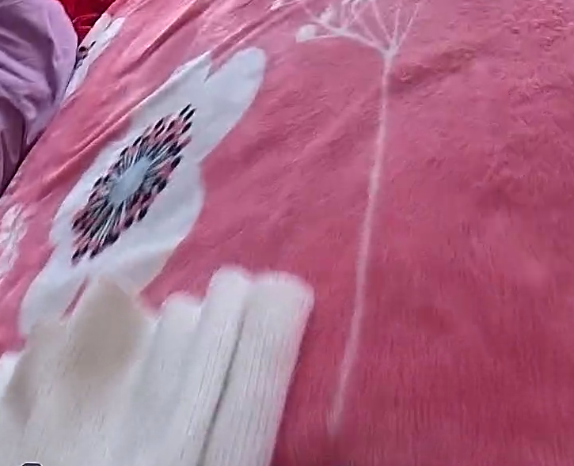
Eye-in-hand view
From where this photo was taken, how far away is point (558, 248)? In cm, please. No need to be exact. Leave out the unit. 13
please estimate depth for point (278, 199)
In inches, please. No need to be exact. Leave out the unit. 9
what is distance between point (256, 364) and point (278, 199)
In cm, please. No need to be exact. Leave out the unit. 8
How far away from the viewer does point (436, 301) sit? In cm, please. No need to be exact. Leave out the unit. 15
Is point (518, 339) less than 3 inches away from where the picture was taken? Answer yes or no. no
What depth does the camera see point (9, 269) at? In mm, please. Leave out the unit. 418
